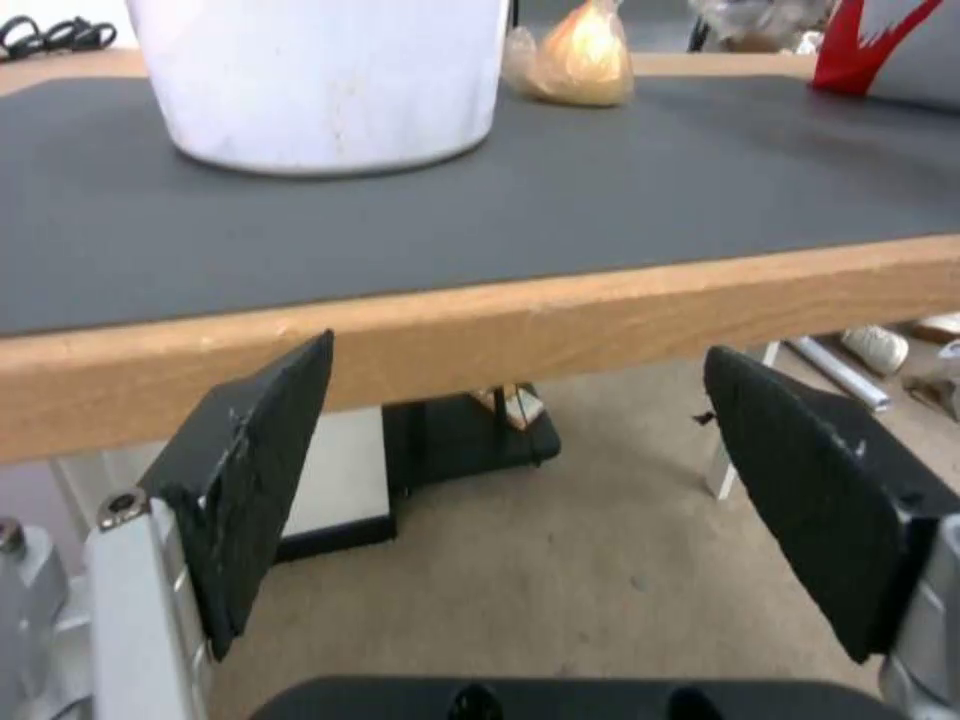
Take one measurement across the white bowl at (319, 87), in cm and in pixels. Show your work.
Real size ≈ 17.0 cm
Edge pixels: (153, 87), (496, 87)
Apparent size = 496 - 153 = 343 px
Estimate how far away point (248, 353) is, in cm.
13.6
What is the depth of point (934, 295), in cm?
19.9
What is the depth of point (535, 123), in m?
0.33
